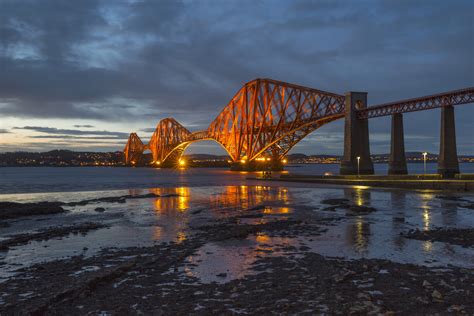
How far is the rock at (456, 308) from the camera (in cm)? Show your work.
Edge pixels: (447, 308), (463, 308)
Actual size ≈ 30.3 cm
Size in pixels = 463 − 447 = 16 px
Focal length ≈ 410 px
Distance from the camera = focal length × actual size ÷ size in pixels = 410 × 30.3 ÷ 16 = 776.4 cm
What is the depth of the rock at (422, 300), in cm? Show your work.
Edge pixels: (415, 300), (430, 301)
Actual size ≈ 30.4 cm
Size in pixels = √((430 − 415)² + (301 − 300)²) = 15 px
Distance from the camera = focal length × actual size ÷ size in pixels = 410 × 30.4 ÷ 15 = 830.9 cm
